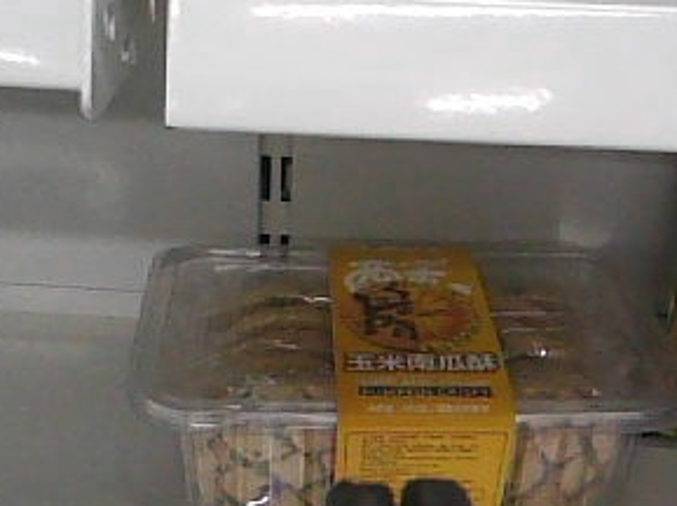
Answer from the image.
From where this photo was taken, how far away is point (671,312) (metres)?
0.618 metres
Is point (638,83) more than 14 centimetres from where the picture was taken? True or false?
true
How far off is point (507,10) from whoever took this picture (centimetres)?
22.8 centimetres
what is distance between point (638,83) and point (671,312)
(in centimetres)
41.2 centimetres
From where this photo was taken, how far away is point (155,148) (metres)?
0.652 metres
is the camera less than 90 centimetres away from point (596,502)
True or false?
true
